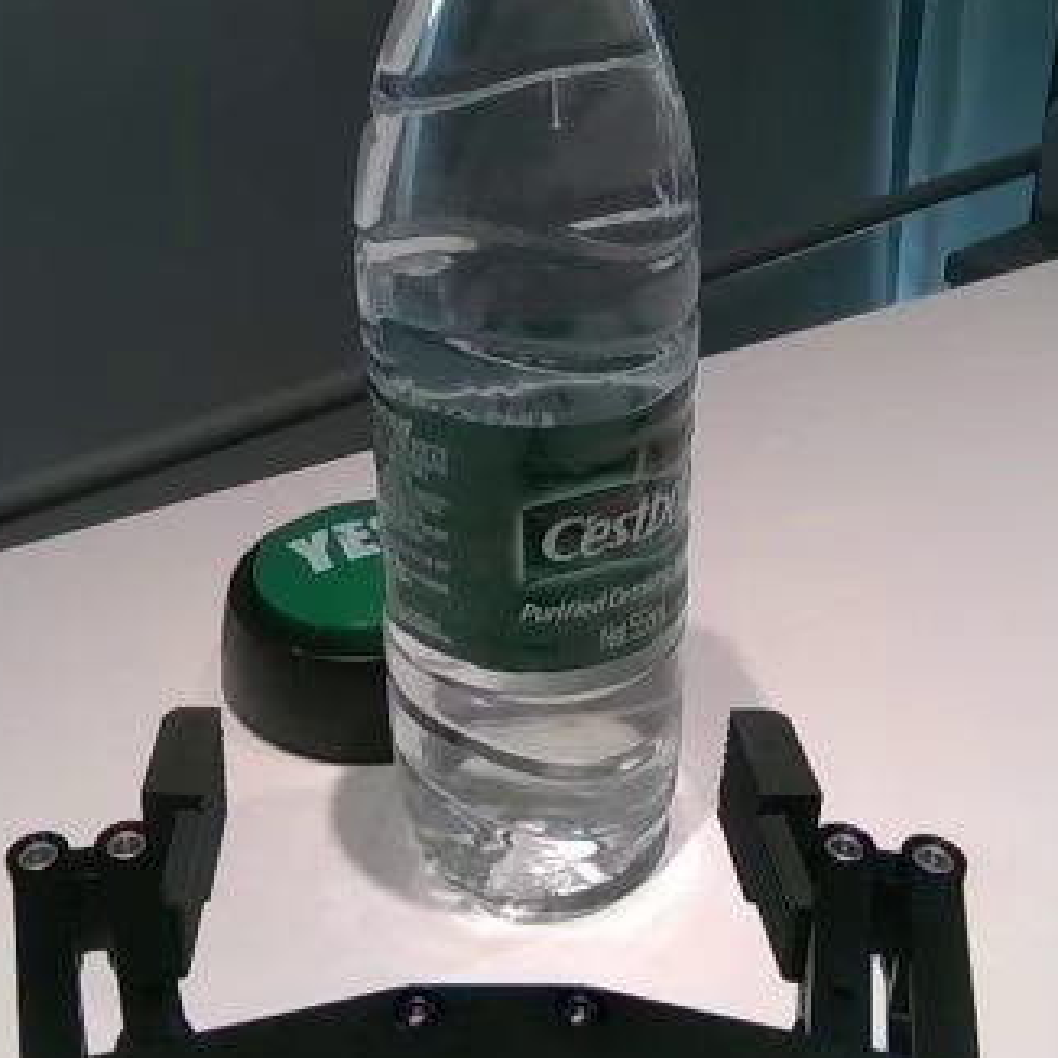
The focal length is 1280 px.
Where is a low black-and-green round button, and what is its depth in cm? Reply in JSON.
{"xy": [306, 686], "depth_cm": 31.6}
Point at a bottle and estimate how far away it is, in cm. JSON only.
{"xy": [524, 193], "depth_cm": 20.7}
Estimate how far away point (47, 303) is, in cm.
84.6
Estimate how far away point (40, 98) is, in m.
0.795
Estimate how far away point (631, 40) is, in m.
0.210
